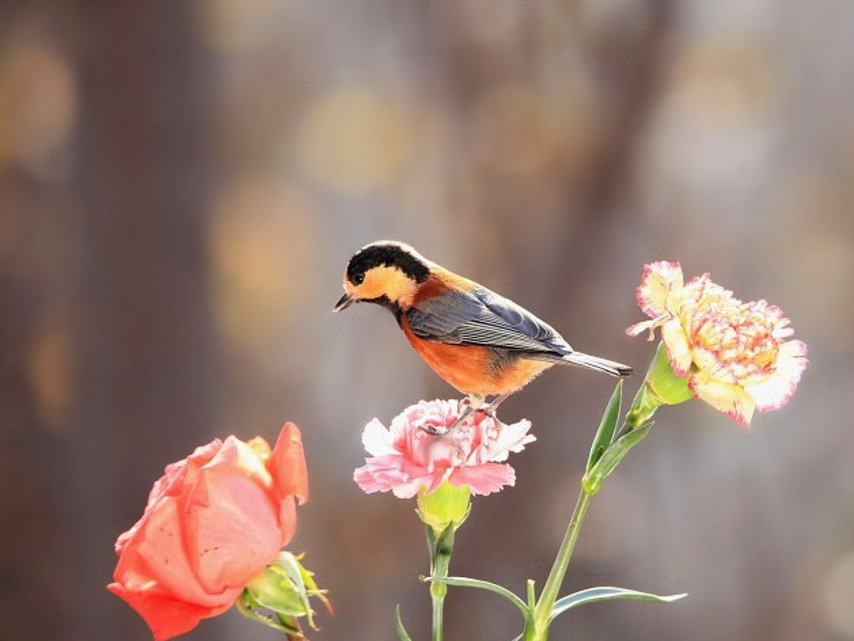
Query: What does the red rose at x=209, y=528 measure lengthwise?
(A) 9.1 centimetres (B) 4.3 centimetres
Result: (A)
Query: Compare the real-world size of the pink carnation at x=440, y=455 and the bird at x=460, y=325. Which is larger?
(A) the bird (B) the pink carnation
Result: (A)
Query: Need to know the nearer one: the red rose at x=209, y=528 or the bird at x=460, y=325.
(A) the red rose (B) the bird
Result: (A)
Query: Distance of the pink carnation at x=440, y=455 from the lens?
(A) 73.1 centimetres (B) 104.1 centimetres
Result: (A)
